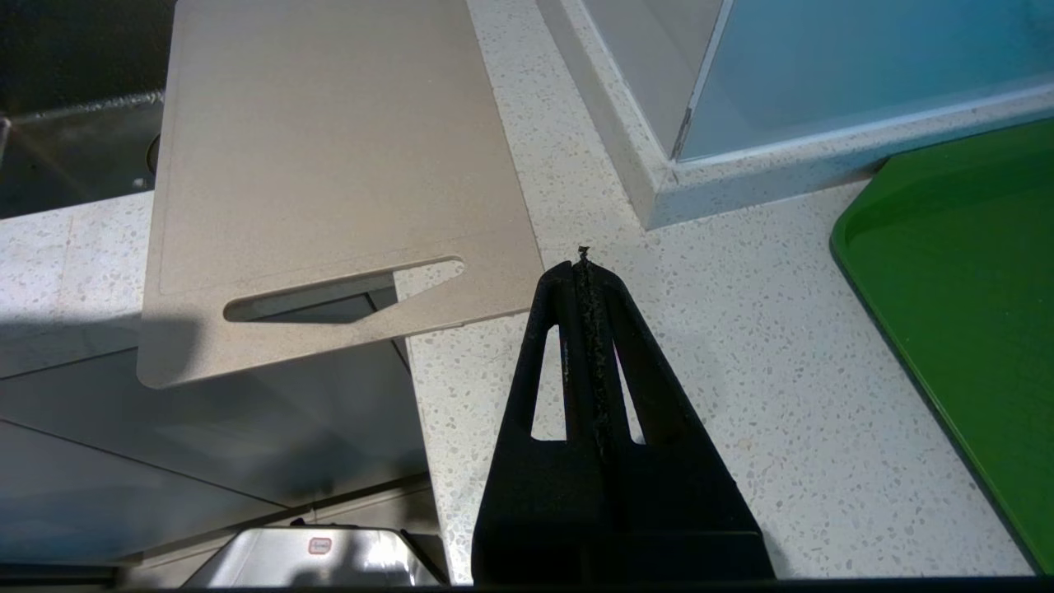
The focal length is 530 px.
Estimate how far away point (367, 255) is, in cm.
36.0
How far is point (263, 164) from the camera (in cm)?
39.7
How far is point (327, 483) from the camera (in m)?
0.91
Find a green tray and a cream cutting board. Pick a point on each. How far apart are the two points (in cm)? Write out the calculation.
Green tray: at (972, 289), depth ~ 35.1 cm
Cream cutting board: at (328, 165), depth ~ 39.7 cm
Gap across the image ~ 45.5 cm
Depth gap = 39.7 - 35.1 = 4.6 cm
Straight-line distance = sqrt(gap across the image**2 + depth gap**2) = sqrt(45.5**2 + 4.6**2) = 45.7 cm
